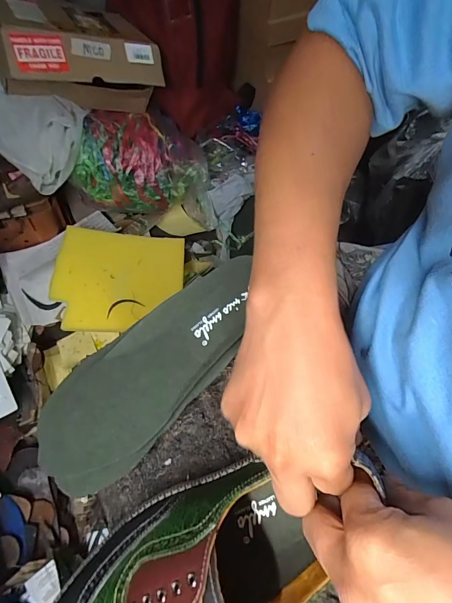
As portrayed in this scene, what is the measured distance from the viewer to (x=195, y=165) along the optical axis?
0.736 m

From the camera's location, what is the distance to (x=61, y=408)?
320mm

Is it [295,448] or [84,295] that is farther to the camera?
[84,295]

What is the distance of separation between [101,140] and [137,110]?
106mm

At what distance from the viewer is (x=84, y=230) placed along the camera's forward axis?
2.453ft

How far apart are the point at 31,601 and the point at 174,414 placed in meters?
0.516

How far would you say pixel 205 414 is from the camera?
0.329 metres

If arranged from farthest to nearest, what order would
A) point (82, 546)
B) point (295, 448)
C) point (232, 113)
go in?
point (232, 113) → point (82, 546) → point (295, 448)

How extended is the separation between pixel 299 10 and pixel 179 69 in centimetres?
25.8

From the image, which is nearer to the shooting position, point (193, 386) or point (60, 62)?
point (193, 386)

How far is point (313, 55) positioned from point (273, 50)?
2.004 feet

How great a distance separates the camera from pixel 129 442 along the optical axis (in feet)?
0.969

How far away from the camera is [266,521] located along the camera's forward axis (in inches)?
10.07

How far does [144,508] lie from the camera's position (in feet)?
0.922

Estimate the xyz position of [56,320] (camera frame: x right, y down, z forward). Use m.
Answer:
(-0.389, 0.043, 0.776)

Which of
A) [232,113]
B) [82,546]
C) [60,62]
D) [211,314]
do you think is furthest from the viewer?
[232,113]

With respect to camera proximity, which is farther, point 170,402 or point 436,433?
point 170,402

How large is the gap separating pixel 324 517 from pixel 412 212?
0.698 meters

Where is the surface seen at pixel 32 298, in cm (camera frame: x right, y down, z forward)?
(-44.7, -0.7, 78.3)

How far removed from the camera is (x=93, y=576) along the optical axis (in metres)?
0.241

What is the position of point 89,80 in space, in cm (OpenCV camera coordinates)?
(-23.4, -37.8, 57.9)

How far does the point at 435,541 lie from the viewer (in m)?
0.155

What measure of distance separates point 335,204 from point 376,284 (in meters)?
0.102
